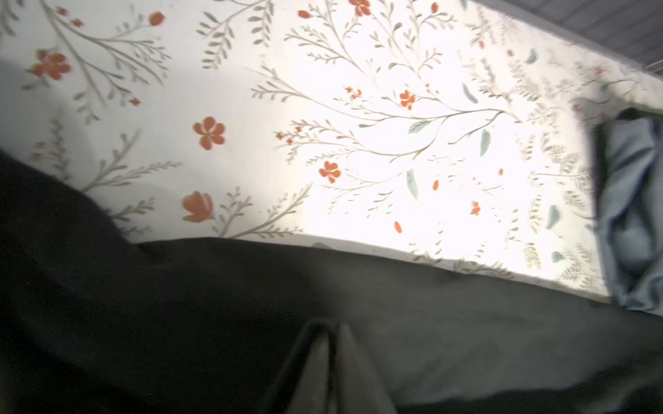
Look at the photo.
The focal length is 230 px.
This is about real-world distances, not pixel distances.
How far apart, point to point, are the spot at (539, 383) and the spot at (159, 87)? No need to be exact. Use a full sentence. The real-world distance between the spot at (539, 383) and the spot at (159, 87) is approximately 35 cm.
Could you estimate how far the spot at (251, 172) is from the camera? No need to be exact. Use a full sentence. The spot at (251, 172) appears at a camera distance of 14 cm.
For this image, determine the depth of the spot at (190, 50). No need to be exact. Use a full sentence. The spot at (190, 50) sits 13 cm from the camera.
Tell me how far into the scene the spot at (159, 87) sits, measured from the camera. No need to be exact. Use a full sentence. The distance from the camera to the spot at (159, 87) comes out to 12 cm.
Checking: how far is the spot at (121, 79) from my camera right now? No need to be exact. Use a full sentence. Looking through the camera, the spot at (121, 79) is about 12 cm away.
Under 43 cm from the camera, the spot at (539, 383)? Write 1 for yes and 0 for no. 1
